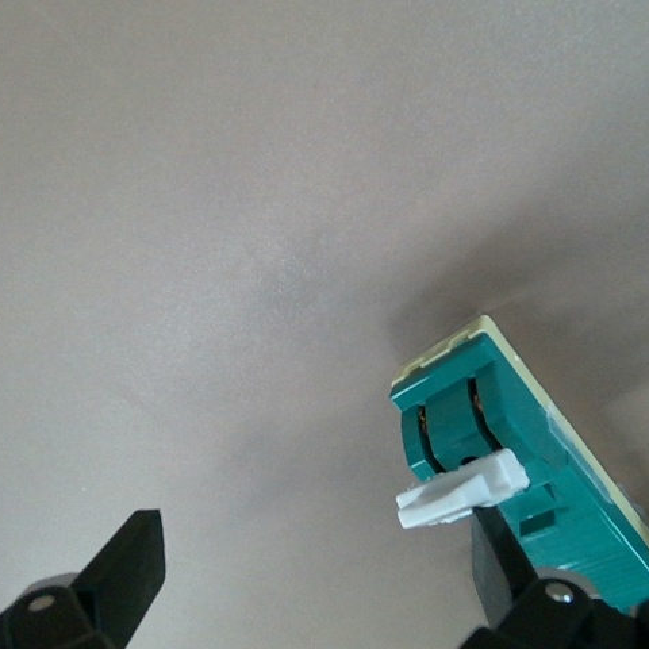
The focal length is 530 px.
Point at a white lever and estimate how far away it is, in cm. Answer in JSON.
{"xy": [460, 491], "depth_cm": 15.4}
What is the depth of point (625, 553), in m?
0.184
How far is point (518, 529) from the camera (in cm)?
19.0
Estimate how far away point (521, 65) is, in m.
0.166
